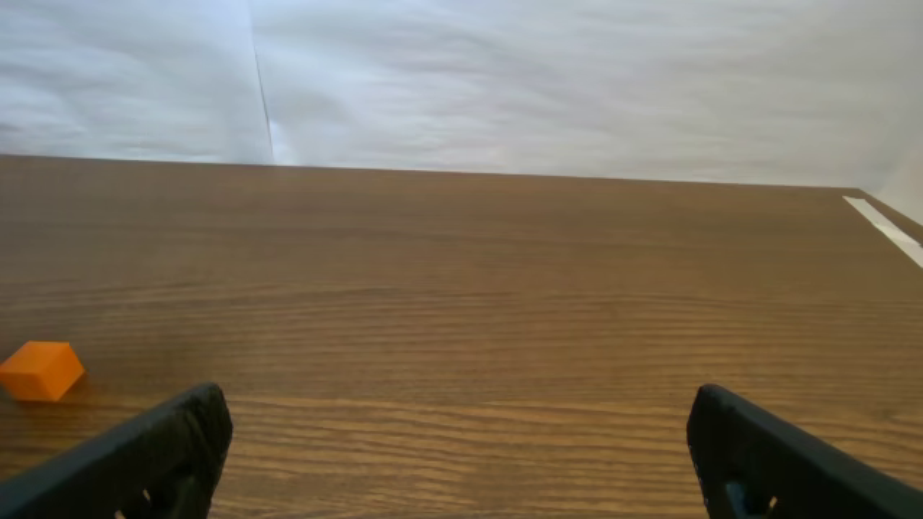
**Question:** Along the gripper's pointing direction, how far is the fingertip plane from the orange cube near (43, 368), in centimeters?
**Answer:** around 11.7 cm

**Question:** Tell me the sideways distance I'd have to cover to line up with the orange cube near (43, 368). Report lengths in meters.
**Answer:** left 0.262 m

